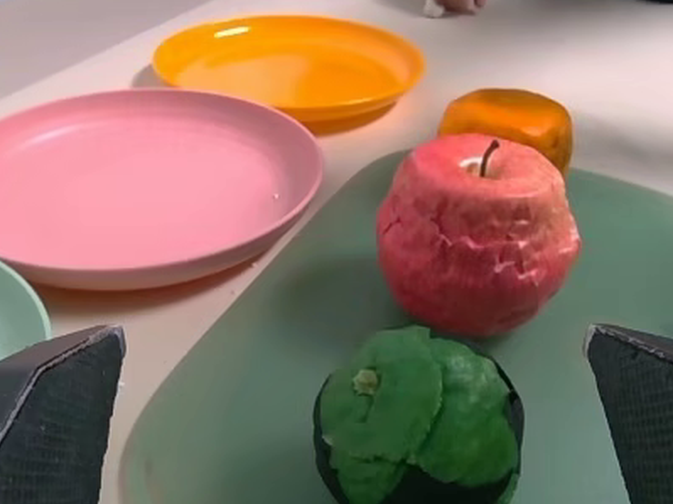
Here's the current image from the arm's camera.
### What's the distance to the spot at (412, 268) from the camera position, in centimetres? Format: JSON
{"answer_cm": 24.5}

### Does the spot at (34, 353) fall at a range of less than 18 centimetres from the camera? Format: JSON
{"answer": true}

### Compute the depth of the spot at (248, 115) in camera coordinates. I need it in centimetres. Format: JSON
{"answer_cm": 39.7}

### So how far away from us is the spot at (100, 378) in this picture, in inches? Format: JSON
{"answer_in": 3.5}

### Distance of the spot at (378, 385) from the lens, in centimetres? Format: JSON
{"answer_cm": 17.2}

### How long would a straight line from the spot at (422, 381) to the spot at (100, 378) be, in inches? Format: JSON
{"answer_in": 3.8}

